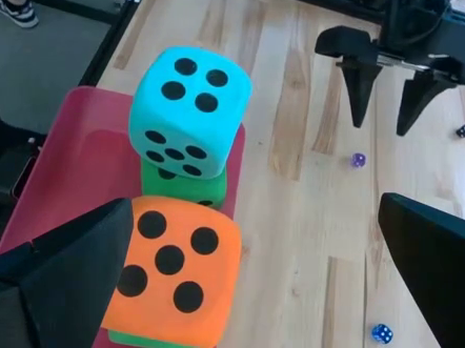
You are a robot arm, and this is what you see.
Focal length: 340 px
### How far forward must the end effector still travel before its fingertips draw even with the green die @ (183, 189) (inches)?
Approximately 7.0 inches.

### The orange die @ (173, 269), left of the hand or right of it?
Left.

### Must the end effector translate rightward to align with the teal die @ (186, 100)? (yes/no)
No.

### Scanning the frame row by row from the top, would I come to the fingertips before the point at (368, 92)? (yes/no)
No.

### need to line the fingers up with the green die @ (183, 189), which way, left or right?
Left.

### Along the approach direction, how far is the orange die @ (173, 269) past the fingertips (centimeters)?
Approximately 6.3 centimeters.

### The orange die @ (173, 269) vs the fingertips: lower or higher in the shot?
Lower.

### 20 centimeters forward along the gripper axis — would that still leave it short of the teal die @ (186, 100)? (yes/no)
No.

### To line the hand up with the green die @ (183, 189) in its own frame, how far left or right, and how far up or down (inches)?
2.1 inches to the left, 3.1 inches down.

